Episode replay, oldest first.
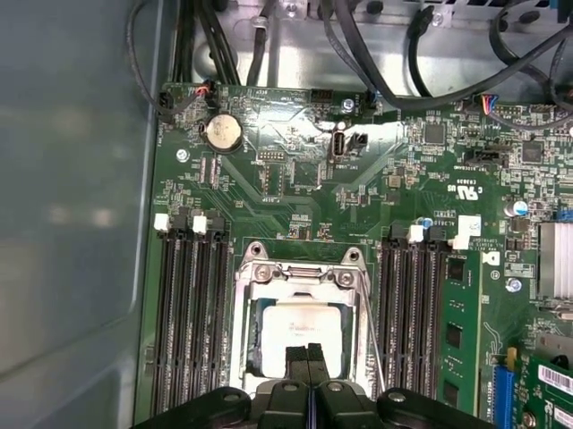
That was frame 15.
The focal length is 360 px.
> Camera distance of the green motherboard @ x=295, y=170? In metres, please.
From where the picture was taken, the green motherboard @ x=295, y=170 is about 0.206 metres away.
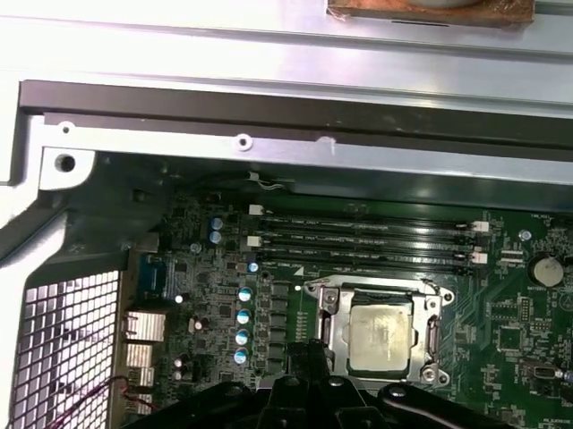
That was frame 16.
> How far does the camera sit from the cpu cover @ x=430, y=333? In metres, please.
From where the picture was taken, the cpu cover @ x=430, y=333 is about 0.236 metres away.
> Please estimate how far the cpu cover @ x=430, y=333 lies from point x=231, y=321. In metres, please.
A string stretched from the cpu cover @ x=430, y=333 to point x=231, y=321 would measure 0.134 metres.
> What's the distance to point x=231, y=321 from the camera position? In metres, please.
Point x=231, y=321 sits 0.243 metres from the camera.
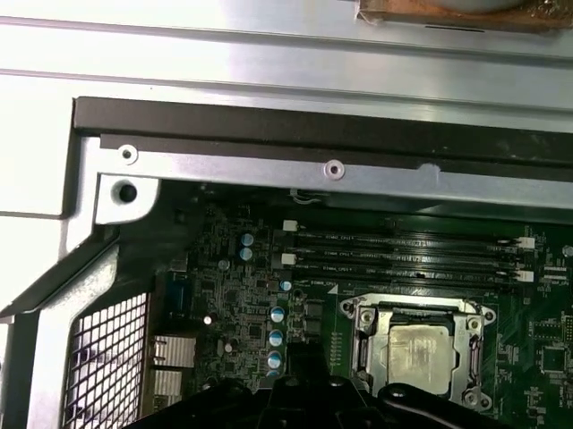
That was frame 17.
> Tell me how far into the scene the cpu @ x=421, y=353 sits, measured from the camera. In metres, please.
The cpu @ x=421, y=353 appears at a camera distance of 0.222 metres.
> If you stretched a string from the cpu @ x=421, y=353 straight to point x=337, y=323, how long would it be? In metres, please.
The distance from the cpu @ x=421, y=353 to point x=337, y=323 is 0.055 metres.
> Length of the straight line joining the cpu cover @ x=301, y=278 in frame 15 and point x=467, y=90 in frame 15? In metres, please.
Going straight from the cpu cover @ x=301, y=278 in frame 15 to point x=467, y=90 in frame 15 covers 0.141 metres.
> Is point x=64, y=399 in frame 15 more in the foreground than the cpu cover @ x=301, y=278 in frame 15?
yes
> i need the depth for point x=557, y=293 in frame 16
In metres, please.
Point x=557, y=293 in frame 16 has a depth from the camera of 0.244 metres.
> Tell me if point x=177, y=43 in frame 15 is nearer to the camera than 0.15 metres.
no
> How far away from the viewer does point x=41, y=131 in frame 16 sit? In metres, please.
Measured from the camera, point x=41, y=131 in frame 16 is 0.099 metres away.
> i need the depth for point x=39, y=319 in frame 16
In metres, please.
The depth of point x=39, y=319 in frame 16 is 0.142 metres.
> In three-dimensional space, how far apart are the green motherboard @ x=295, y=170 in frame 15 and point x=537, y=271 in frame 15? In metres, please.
The green motherboard @ x=295, y=170 in frame 15 and point x=537, y=271 in frame 15 are 0.151 metres apart.
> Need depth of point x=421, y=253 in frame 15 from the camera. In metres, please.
Along the camera's viewing axis, point x=421, y=253 in frame 15 is 0.197 metres out.
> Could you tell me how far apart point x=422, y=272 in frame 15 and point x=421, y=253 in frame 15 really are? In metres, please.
The Euclidean distance from point x=422, y=272 in frame 15 to point x=421, y=253 in frame 15 measures 0.011 metres.
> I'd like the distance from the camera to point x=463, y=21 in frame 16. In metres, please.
Point x=463, y=21 in frame 16 appears at a camera distance of 0.271 metres.
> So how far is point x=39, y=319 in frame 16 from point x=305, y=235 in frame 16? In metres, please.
Point x=305, y=235 in frame 16 lies at a distance from point x=39, y=319 in frame 16 of about 0.155 metres.
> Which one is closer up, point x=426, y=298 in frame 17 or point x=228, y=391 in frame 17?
Between point x=426, y=298 in frame 17 and point x=228, y=391 in frame 17, the one more in the foreground is point x=228, y=391 in frame 17.
